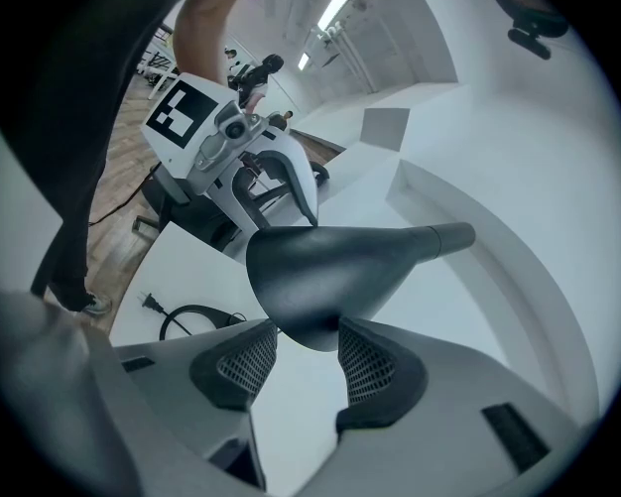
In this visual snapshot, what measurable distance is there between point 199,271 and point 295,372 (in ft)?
1.690

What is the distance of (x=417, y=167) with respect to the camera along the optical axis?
0.499 m

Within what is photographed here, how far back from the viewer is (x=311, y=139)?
2.233 m

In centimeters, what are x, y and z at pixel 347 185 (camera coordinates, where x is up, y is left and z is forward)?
(28.8, -16.9, 63.9)

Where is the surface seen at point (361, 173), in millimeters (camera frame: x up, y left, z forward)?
(348, -236, 628)

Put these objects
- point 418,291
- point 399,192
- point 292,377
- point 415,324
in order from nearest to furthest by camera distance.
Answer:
point 415,324 → point 418,291 → point 292,377 → point 399,192

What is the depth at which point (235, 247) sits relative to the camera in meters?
1.041

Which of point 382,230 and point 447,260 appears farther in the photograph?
point 447,260

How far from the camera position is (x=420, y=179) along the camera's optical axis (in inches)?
20.95

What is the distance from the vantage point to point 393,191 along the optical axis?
2.261 ft

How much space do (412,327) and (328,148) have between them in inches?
73.36

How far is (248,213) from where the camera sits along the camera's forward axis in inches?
5.75

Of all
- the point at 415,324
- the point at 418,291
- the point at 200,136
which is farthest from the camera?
the point at 418,291

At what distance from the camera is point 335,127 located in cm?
156.2

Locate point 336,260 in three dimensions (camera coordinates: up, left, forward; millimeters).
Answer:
(-9, -20, 114)

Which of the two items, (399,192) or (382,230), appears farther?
(399,192)

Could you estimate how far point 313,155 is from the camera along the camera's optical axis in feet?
5.677

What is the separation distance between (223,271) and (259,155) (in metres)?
0.378

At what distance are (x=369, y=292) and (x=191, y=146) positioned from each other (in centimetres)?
20.3

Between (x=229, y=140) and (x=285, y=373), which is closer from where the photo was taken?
(x=229, y=140)

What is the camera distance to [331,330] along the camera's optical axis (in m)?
0.104

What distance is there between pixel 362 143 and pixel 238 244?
109.2cm
